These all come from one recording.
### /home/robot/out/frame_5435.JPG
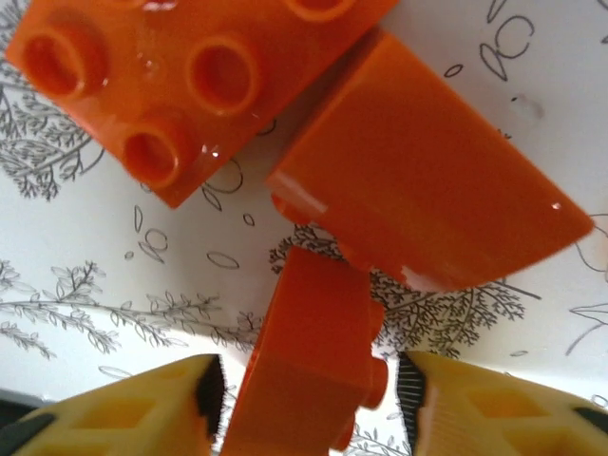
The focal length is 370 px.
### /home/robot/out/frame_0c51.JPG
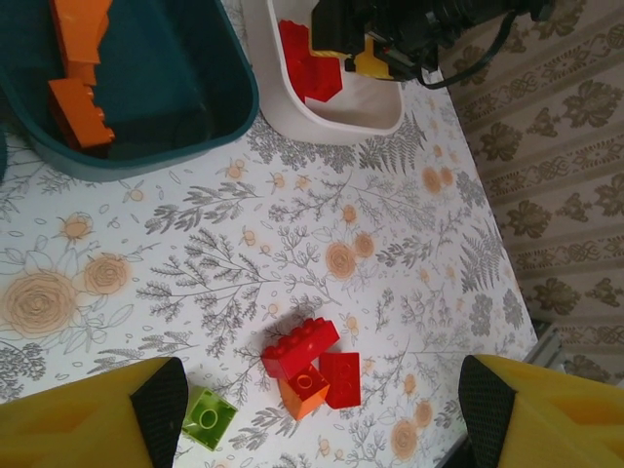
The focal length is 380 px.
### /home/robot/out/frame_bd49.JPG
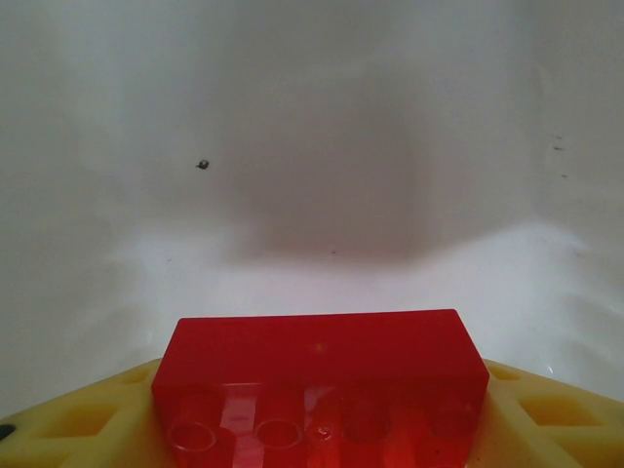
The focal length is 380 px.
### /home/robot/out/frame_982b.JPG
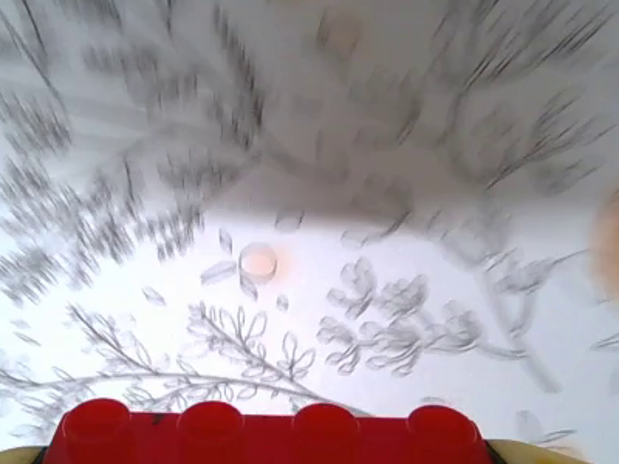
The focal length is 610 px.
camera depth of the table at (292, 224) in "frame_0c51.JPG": 15 in.
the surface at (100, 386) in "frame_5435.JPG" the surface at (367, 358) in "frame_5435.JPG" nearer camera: The surface at (367, 358) in "frame_5435.JPG".
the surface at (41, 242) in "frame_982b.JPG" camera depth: 6 in.
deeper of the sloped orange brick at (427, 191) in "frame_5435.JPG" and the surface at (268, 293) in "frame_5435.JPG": The surface at (268, 293) in "frame_5435.JPG".
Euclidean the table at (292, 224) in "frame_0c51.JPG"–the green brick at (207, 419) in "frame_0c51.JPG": 7 in.
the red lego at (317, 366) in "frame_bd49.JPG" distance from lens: 3 in.
